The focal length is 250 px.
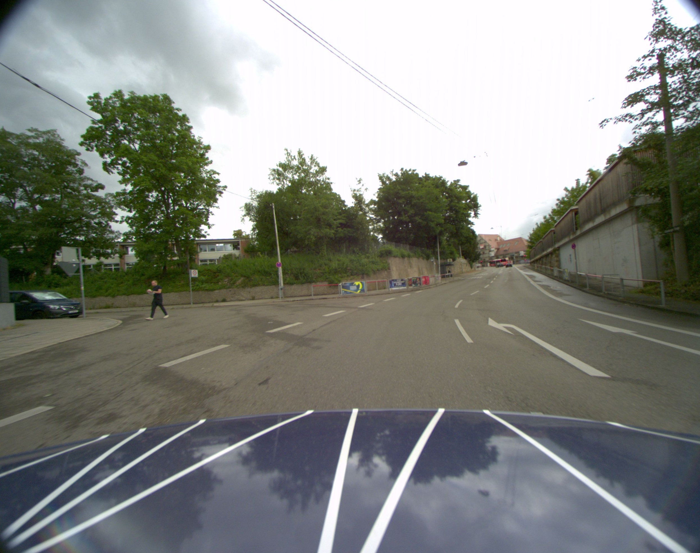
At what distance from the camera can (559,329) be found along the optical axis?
764cm

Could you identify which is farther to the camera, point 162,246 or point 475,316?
point 162,246

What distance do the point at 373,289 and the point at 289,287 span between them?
786 centimetres

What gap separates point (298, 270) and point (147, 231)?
13989 millimetres

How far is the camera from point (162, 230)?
25186 millimetres

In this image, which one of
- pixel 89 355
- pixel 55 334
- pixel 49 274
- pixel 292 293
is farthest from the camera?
pixel 49 274

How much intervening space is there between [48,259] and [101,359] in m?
31.0

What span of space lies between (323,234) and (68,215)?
2471cm

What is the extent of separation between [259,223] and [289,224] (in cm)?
356

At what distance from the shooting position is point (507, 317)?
32.5 ft

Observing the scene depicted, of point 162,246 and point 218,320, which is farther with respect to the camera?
point 162,246

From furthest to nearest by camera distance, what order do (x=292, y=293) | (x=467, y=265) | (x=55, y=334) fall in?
(x=467, y=265) → (x=292, y=293) → (x=55, y=334)

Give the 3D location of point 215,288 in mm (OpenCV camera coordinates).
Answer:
(-12411, 1093, 23739)

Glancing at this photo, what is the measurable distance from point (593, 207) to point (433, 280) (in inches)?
519

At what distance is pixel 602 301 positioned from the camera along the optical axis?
12.2 m

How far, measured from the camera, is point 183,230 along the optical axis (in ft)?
78.2

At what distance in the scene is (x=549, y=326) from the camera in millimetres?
8099

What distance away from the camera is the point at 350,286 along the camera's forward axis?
1969 cm

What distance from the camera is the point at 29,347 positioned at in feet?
25.5

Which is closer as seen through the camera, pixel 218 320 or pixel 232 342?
pixel 232 342

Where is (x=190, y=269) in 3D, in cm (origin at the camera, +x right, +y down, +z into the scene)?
(-1604, -71, 2601)

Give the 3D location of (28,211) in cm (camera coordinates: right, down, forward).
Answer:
(-3236, -652, 2654)

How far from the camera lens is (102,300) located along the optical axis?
2386 cm
